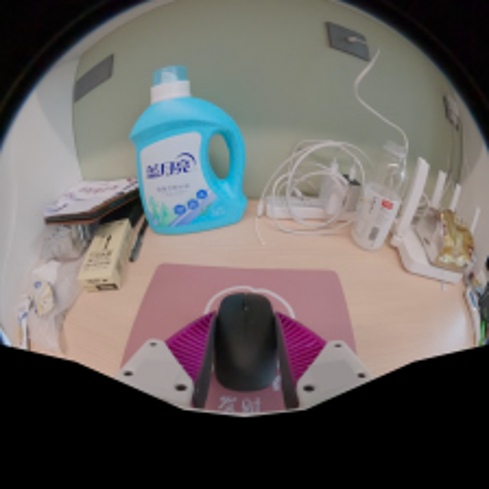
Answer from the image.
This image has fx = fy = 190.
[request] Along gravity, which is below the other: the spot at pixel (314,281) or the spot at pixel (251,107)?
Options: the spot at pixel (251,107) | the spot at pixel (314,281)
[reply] the spot at pixel (314,281)
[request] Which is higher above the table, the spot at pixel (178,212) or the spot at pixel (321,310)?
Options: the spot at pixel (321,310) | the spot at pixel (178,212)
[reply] the spot at pixel (178,212)
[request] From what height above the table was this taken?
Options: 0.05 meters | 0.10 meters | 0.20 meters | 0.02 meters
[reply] 0.20 meters
